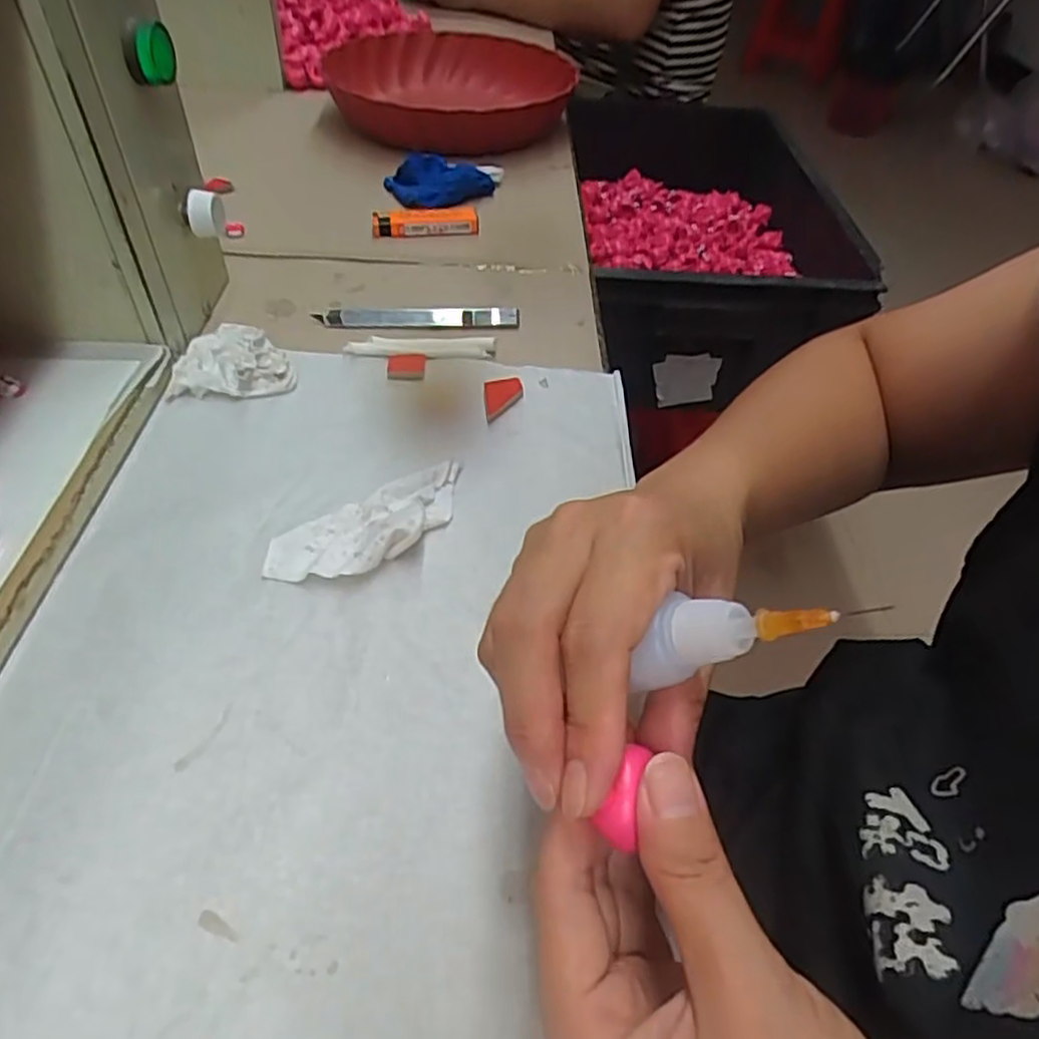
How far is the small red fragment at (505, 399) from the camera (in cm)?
41.5
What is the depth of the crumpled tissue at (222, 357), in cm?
42.3
